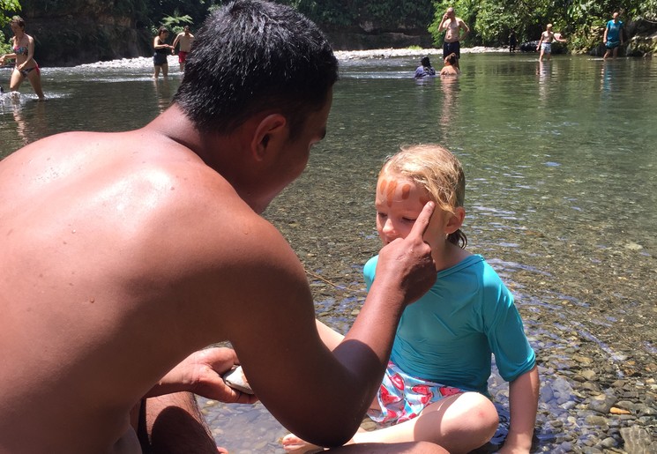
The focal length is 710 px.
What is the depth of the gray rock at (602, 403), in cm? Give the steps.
Opposite edges: (591, 398), (613, 405)
True span: about 8.0 cm
Apparent span = sqrt((613 - 591)^2 + (405 - 398)^2) = 23 px
Depth = focal length * true span / apparent span = 710 * 8.0 / 23 = 247.0 cm
